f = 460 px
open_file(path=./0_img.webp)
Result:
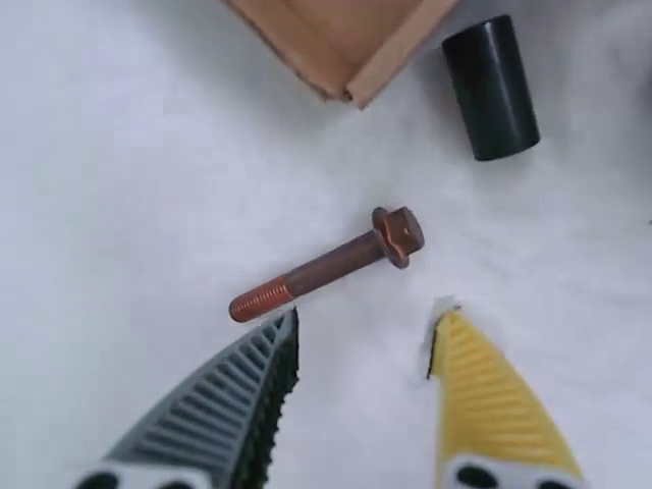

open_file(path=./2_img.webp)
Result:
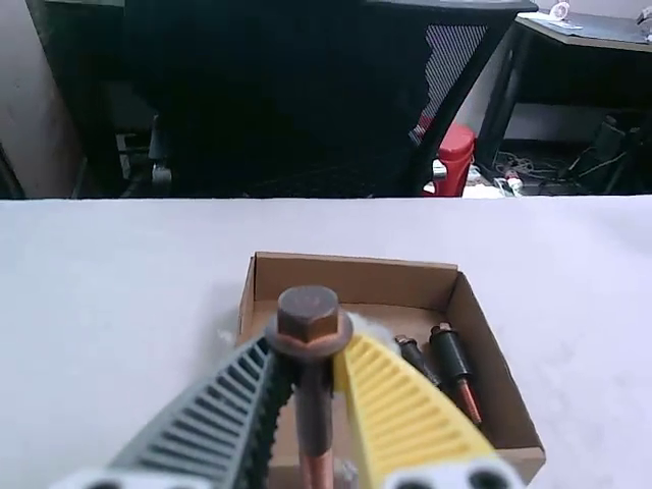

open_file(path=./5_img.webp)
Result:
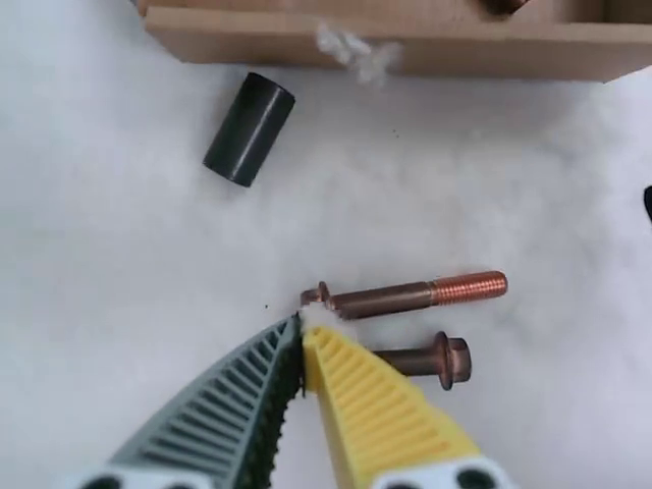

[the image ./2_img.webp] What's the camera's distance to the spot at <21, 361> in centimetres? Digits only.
29.7
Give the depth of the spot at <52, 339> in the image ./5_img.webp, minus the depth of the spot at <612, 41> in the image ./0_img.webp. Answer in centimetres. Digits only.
4.0
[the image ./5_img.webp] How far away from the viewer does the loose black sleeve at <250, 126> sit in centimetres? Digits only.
15.6
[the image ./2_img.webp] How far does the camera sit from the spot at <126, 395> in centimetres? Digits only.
28.5
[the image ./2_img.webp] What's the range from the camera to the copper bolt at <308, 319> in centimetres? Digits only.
11.1
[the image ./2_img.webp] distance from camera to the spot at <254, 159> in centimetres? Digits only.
73.0
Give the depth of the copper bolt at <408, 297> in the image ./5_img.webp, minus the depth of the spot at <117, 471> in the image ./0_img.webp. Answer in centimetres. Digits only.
9.5
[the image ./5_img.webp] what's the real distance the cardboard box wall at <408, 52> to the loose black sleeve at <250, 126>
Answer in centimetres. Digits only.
5.6
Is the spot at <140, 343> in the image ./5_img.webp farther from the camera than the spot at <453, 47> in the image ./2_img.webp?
No.
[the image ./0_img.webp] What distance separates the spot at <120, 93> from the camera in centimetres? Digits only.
16.7
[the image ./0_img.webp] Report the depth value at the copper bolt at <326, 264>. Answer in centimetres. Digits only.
15.9
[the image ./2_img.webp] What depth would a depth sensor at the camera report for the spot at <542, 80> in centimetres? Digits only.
206.1
